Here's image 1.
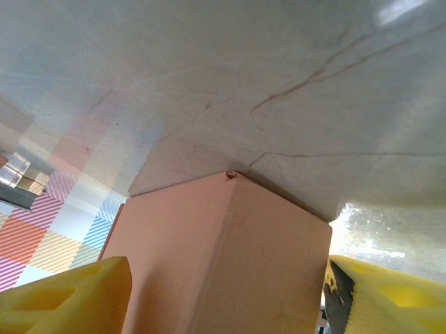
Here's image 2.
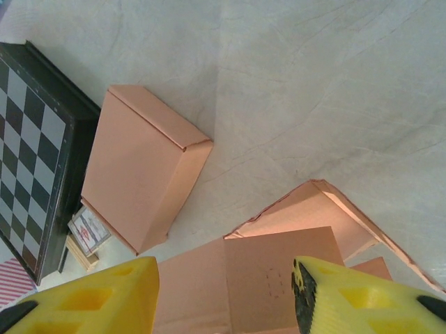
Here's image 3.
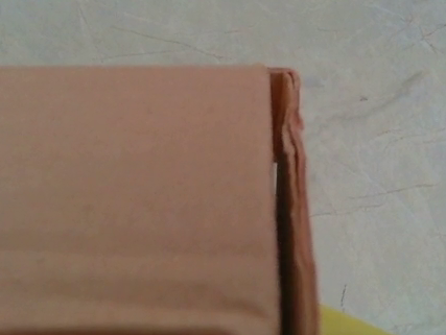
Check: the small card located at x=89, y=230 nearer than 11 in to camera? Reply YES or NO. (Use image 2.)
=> NO.
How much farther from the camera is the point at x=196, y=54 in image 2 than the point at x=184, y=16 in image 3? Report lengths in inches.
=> 1.4
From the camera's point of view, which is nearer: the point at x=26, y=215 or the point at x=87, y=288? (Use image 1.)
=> point at x=87, y=288
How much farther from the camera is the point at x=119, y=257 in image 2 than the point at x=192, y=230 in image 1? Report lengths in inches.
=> 12.5
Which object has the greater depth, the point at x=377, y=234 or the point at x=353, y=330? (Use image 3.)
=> point at x=377, y=234
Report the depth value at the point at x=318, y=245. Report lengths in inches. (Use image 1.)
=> 3.3
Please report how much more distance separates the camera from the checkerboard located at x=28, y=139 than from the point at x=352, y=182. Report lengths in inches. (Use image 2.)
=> 6.1
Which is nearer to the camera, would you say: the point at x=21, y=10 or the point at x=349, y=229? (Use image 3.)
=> point at x=21, y=10
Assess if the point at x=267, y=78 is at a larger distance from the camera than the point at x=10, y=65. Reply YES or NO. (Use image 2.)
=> NO.
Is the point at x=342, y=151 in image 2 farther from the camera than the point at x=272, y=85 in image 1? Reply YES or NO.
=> YES.
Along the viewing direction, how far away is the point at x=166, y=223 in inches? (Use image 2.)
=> 11.9
